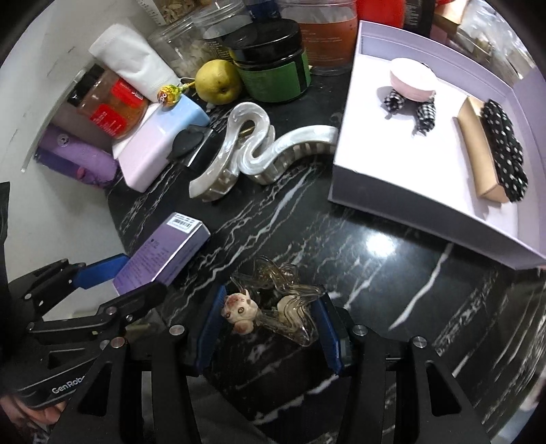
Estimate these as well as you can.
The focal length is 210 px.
<question>the depth at the spot at pixel <332, 344>? A rough figure will do. Don't use digits.</question>
<answer>Seven centimetres</answer>
<question>Of the spot at pixel <177, 133> and the spot at pixel <281, 71>, which lies nearer to the camera?</question>
<answer>The spot at pixel <281, 71></answer>
<question>Is the spot at pixel <327, 80> or is the spot at pixel <377, 257> the farther one from the camera?</question>
<answer>The spot at pixel <327, 80></answer>
